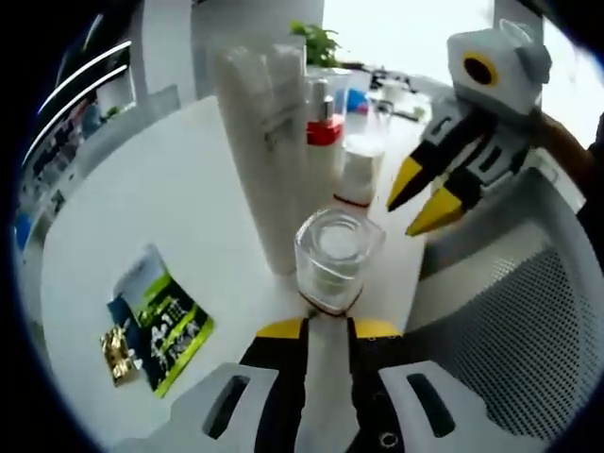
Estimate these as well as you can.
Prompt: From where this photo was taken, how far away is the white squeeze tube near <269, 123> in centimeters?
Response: approximately 7.0 cm

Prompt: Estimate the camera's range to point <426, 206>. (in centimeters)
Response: approximately 13.1 cm

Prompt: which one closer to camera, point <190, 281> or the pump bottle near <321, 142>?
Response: the pump bottle near <321, 142>

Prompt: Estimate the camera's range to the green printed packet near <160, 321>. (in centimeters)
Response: approximately 14.0 cm

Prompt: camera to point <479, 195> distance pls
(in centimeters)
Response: approximately 10.7 cm

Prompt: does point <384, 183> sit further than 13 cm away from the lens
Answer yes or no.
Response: yes

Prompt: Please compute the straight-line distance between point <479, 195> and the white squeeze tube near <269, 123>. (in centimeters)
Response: approximately 13.8 cm

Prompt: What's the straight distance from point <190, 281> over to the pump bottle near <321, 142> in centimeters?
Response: approximately 18.5 cm

